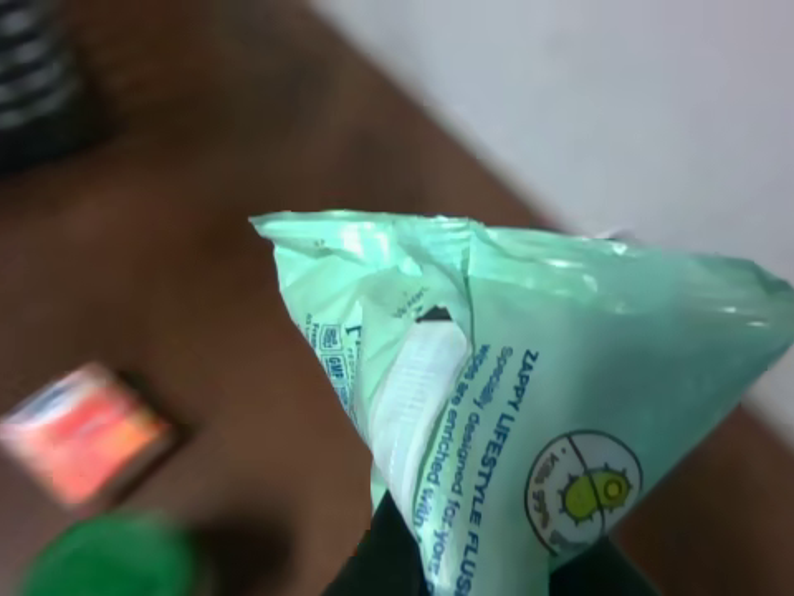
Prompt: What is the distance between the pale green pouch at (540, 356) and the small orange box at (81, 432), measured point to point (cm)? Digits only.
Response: 34.4

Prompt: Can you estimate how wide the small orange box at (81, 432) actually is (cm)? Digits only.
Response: 7.4

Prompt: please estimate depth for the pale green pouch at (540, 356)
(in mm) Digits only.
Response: 64

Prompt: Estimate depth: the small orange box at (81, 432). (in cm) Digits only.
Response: 30.7

